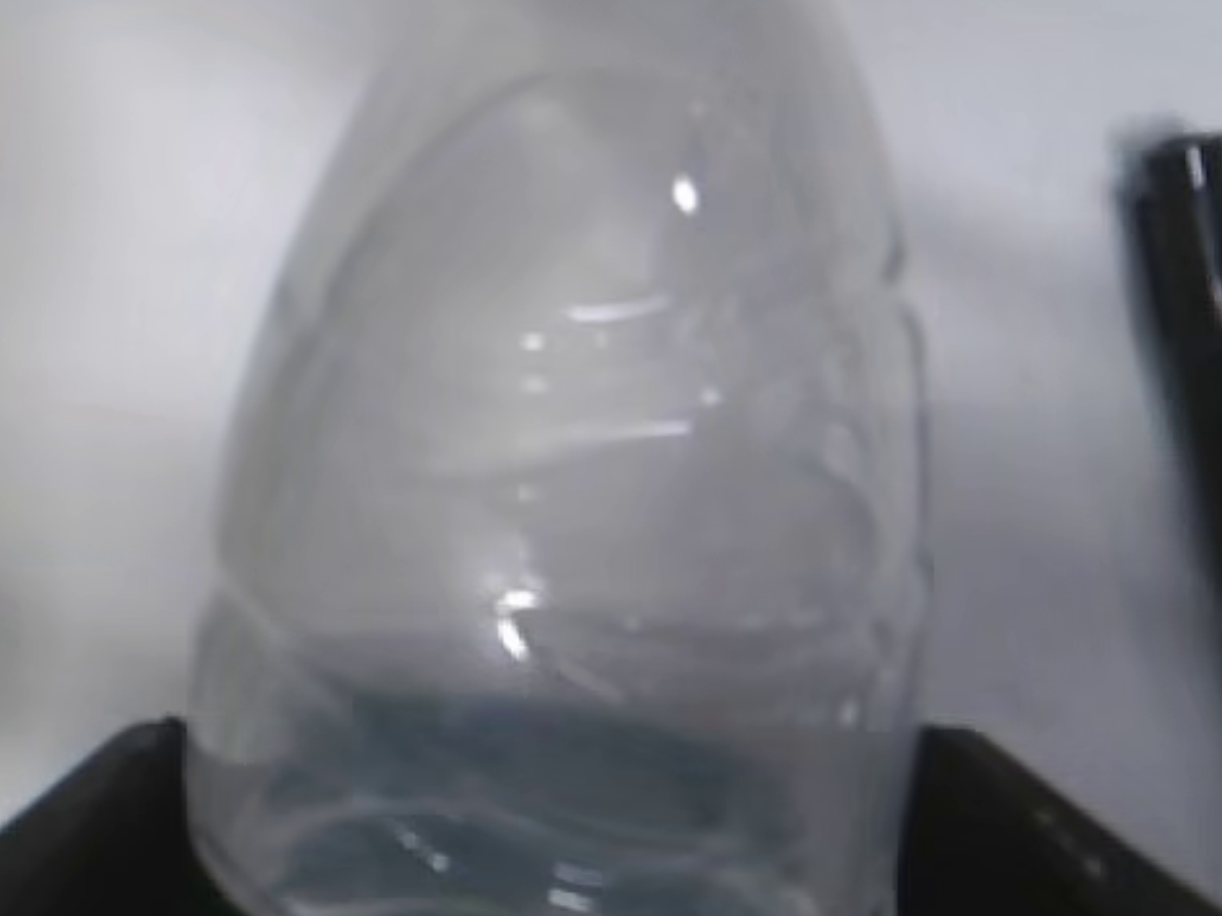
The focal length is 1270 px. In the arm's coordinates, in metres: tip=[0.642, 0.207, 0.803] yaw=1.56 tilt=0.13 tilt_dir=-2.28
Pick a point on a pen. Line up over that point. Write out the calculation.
Pen: at (1212, 224)
Going straight down, the gripper lands at: (553, 826)
Offset right in the image: about 0.058 m
Offset up in the image: about 0.057 m
Image right, in the arm's axes = (cos(yaw), sin(yaw)) = (cos(1.56), sin(1.56)) = (0.011, 1.000)
Image up, in the arm's axes = (-sin(yaw), cos(yaw)) = (-1.000, 0.011)
Move = offset right * image right + offset up * image up = 0.058 * (0.011, 1.000) + 0.057 * (-1.000, 0.011) = (-0.056, 0.059) m
Goal = tip + move = (0.642, 0.207) + (-0.056, 0.059) = (0.586, 0.266) m
Distance to move = sqrt((-0.056)^2 + 0.059^2) = 0.081 m
Lined up already (within 0.02 m)? 0.081 >= 0.02, so no
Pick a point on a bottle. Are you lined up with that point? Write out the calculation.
Bottle: at (551, 720)
Going straight down, the gripper lands at: (553, 826)
Offset right in the image: about -0.001 m
Offset up in the image: about 0.006 m
Image right, in the arm's axes = (cos(yaw), sin(yaw)) = (cos(1.56), sin(1.56)) = (0.011, 1.000)
Image up, in the arm's axes = (-sin(yaw), cos(yaw)) = (-1.000, 0.011)
Move = offset right * image right + offset up * image up = -0.001 * (0.011, 1.000) + 0.006 * (-1.000, 0.011) = (-0.006, -0.001) m
Goal = tip + move = (0.642, 0.207) + (-0.006, -0.001) = (0.636, 0.206) m
Distance to move = sqrt((-0.006)^2 + (-0.001)^2) = 0.006 m
Lined up (within 0.02 m)? 0.006 < 0.02, so yes
